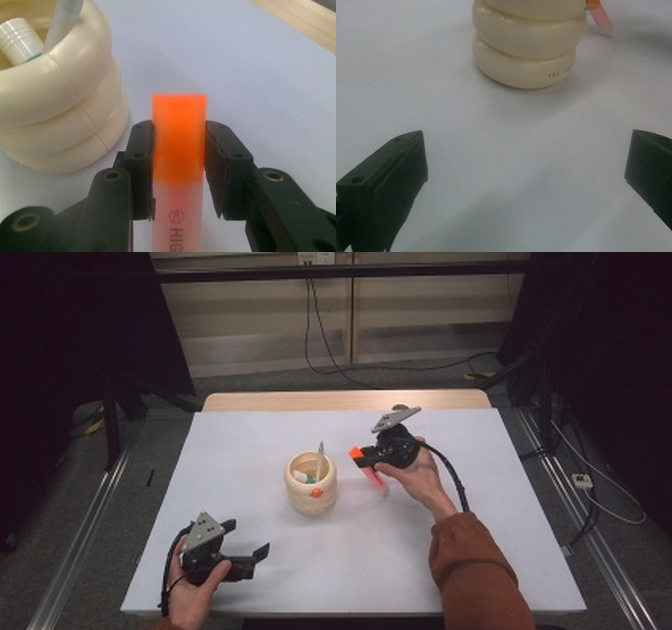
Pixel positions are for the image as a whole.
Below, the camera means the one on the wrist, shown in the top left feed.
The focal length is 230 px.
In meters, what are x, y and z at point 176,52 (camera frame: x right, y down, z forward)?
(0.009, -0.078, 0.245)

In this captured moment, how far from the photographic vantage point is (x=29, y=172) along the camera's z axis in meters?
0.17

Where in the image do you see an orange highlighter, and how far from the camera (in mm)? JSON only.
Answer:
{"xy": [178, 152], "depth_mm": 92}

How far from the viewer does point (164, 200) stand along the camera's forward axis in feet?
0.30

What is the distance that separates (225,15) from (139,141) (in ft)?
0.84

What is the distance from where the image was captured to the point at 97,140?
0.16 meters

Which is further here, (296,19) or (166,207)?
(296,19)

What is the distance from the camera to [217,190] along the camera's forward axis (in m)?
0.08

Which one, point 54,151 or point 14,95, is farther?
point 54,151

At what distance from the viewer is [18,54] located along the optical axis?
0.14 m

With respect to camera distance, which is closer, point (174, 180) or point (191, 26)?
point (174, 180)

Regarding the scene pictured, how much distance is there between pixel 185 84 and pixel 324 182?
0.447 feet

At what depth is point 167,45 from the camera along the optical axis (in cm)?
25.2

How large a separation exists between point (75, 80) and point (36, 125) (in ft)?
0.12

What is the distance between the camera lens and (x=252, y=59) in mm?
238

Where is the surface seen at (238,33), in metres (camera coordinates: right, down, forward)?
(0.080, -0.105, 0.261)

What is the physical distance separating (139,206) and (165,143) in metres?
0.03

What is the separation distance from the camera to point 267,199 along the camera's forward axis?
0.191 ft
